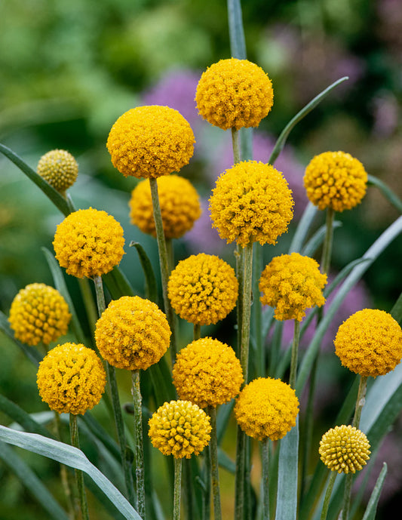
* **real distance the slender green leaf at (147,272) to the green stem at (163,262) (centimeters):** 2.5
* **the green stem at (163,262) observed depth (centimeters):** 32.4
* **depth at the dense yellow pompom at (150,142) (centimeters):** 30.5
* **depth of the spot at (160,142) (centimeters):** 30.6
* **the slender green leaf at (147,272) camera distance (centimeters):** 34.8
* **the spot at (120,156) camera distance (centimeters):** 31.0
